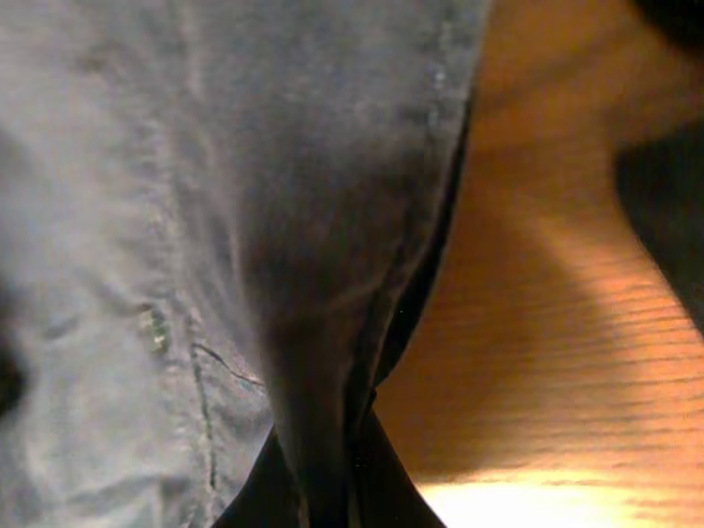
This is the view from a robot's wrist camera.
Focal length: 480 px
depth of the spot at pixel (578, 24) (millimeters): 143
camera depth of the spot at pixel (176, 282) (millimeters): 204
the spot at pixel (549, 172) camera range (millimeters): 150
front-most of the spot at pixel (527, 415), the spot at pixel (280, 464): spot at pixel (280, 464)
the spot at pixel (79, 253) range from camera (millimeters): 222
